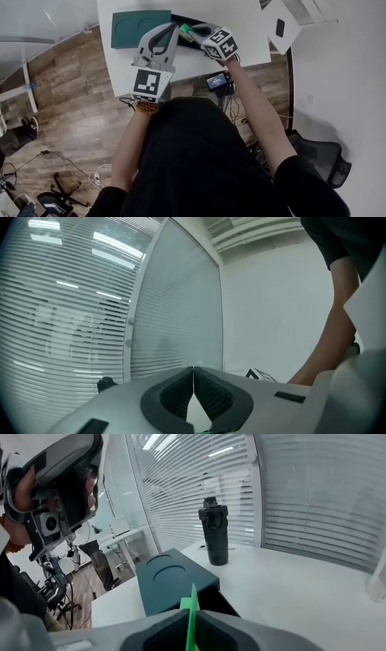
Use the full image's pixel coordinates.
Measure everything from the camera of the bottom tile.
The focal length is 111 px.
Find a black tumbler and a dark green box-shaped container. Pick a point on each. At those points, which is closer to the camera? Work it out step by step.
Black tumbler: at (216, 533), depth ≈ 32.4 cm
Dark green box-shaped container: at (173, 579), depth ≈ 24.8 cm
Depths: 24.8 < 32.4
Closer: dark green box-shaped container
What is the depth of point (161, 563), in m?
0.33
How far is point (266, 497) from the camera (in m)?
0.34
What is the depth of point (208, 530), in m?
0.33
